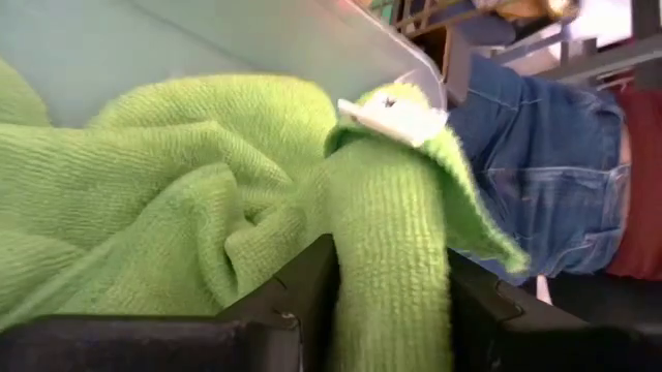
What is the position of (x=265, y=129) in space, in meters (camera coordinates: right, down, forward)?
(-0.029, -0.025, 0.143)

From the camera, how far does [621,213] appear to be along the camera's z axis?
0.430m

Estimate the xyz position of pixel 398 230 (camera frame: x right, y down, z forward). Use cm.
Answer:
(1.6, 1.0, 8.2)

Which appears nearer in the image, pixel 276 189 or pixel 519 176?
pixel 276 189

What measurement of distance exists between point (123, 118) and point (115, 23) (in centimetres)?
4.1

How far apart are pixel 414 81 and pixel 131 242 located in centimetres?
13.6

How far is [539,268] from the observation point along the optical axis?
49.2 cm

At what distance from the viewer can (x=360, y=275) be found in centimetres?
8.2

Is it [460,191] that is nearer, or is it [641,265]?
[460,191]

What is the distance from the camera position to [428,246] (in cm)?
8.0

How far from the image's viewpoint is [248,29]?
0.469 feet

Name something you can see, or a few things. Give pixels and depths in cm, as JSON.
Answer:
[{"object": "white tag", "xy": [391, 114], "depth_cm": 9.1}, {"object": "green towel", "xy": [393, 257], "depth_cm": 8.0}]

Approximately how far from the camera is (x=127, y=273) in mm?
107

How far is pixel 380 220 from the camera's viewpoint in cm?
8.4

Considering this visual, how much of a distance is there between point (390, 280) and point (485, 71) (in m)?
0.497

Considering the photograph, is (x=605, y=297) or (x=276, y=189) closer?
(x=276, y=189)

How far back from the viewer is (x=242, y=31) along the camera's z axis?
0.144 metres

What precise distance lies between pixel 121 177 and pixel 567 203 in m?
0.509
